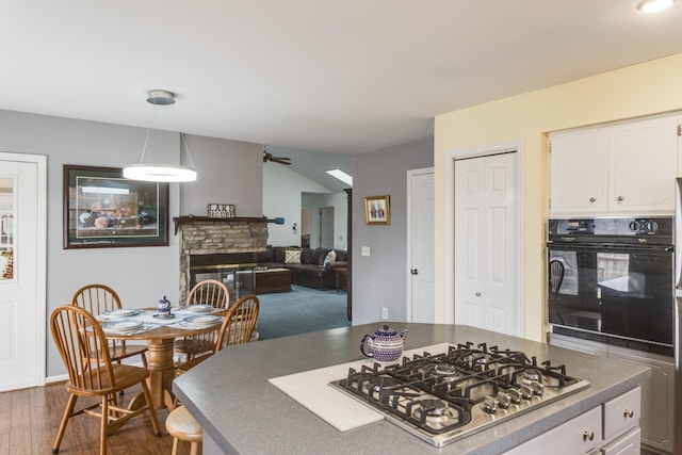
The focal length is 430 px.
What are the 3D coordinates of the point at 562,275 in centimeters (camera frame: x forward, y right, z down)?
(298, 152, 33)

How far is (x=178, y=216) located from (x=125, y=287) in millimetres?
871

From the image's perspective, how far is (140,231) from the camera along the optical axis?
4352 millimetres

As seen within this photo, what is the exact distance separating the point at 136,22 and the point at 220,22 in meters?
0.41

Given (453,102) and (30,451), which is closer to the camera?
(30,451)

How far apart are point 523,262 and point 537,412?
82.7 inches

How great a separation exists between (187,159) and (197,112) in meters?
1.07

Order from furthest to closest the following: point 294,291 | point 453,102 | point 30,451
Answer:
1. point 294,291
2. point 453,102
3. point 30,451

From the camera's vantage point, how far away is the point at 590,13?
79.2 inches

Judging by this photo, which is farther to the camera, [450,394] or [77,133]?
[77,133]

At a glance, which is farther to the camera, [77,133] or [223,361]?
[77,133]

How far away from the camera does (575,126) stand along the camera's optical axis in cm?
291

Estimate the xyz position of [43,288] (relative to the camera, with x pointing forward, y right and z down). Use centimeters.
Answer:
(387, -266, 54)

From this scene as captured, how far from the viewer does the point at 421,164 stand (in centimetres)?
498

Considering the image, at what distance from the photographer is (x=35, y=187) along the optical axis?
3.83m

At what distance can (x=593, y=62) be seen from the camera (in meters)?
2.60

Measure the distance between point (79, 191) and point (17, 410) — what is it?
1.88 metres

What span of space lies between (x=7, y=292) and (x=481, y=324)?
13.3 feet

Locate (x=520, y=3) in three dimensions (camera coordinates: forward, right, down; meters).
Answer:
(1.93, 0.80, -1.00)

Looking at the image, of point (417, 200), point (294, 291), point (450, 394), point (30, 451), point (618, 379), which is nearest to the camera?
point (450, 394)

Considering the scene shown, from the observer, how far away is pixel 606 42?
232 centimetres

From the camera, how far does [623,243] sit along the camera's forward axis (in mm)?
2650

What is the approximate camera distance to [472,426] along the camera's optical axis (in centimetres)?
115
